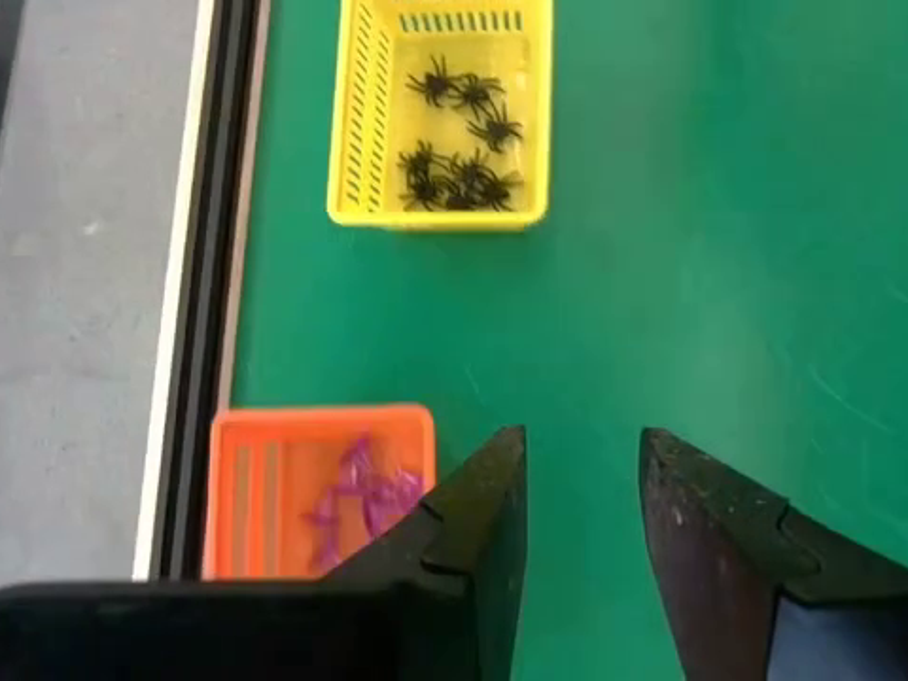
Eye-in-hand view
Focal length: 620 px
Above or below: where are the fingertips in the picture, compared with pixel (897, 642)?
above

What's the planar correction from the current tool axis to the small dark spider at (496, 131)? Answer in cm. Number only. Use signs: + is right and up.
(-3.1, 5.2)

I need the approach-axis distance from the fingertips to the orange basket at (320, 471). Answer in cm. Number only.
20.8

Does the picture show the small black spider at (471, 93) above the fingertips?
yes

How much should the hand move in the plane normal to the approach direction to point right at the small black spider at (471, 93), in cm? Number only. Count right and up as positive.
(-4.6, 7.4)

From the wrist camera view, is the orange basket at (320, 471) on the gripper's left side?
yes

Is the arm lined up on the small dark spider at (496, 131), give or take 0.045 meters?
no

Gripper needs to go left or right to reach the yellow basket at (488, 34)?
left

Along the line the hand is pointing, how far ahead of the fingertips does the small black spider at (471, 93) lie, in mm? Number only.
308

